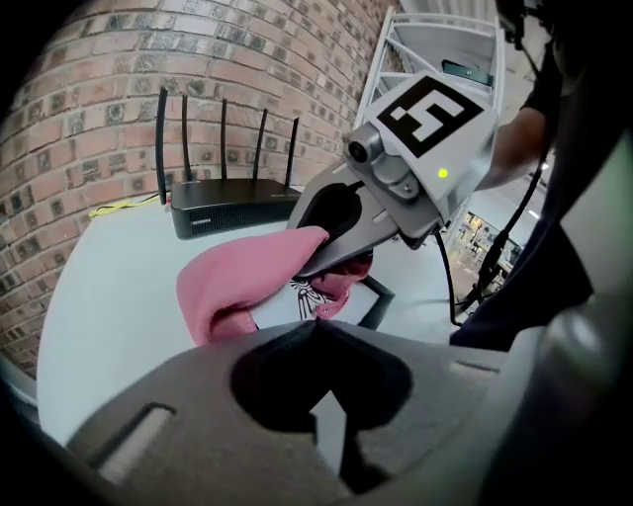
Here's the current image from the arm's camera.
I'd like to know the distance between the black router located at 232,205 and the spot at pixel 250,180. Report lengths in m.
About 0.180 m
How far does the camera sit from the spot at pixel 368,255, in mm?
About 141 mm
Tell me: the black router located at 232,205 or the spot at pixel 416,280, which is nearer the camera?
The black router located at 232,205
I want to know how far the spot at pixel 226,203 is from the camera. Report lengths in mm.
About 184 mm
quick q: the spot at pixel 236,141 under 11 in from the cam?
No
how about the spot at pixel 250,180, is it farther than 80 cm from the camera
No
